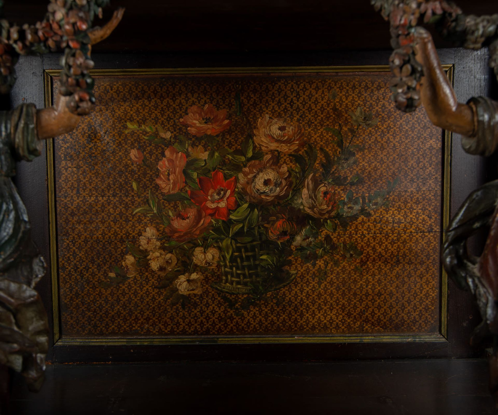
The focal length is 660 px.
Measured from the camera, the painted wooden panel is 82 cm away.
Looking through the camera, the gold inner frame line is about 83 cm away.
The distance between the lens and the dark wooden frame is 82 cm.
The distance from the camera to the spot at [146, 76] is 81 cm.
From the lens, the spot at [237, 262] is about 83 cm away.
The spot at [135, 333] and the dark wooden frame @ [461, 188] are 45 cm apart.
